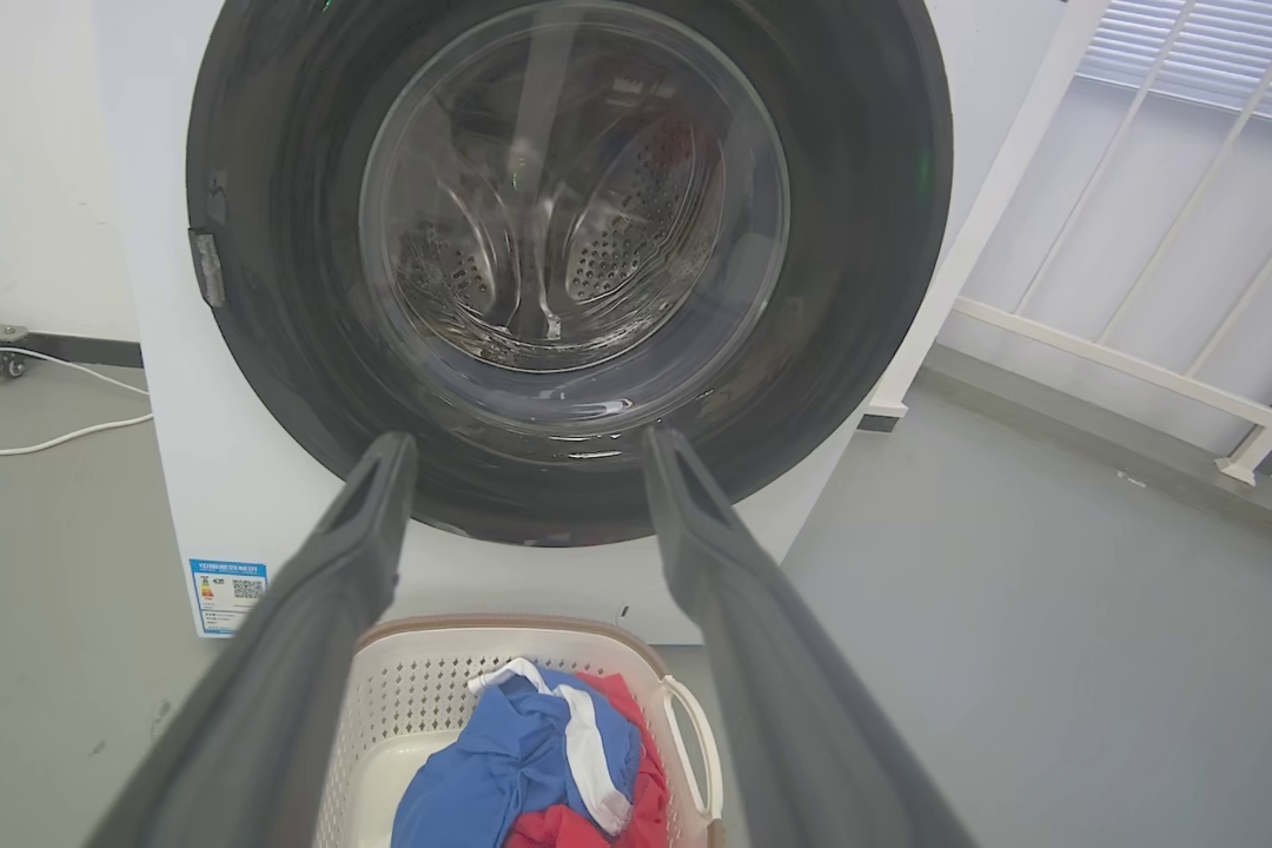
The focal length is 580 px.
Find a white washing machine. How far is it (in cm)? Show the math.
Position in the image: (525, 227)
Edge pixels: (140, 321), (909, 321)
Size in pixels = 909 - 140 = 769 px
Physical size ≈ 54.8 cm
Distance from the camera = focal length · physical size / size in pixels = 580 · 54.8 / 769 = 41.3 cm
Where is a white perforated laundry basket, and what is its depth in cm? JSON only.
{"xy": [410, 702], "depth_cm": 54.4}
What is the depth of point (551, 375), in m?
0.517
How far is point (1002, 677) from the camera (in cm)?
77.4
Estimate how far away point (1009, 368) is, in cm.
164.3
